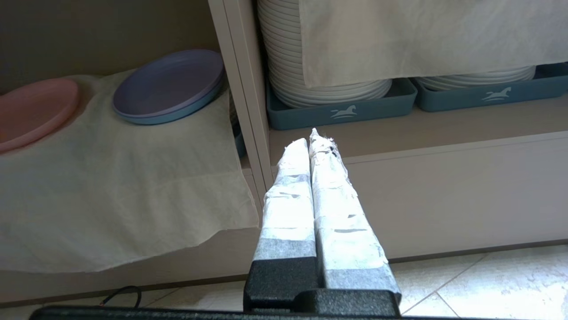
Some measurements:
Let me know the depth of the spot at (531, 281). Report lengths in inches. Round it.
It's 24 inches away.
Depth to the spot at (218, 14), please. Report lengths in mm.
Depth: 289 millimetres.
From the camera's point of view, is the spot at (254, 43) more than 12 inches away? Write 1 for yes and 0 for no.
1
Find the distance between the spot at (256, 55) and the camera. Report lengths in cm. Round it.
39 centimetres, roughly.
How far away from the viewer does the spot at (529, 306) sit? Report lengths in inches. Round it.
Approximately 23 inches.
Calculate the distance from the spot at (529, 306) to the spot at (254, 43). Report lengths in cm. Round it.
approx 74 centimetres
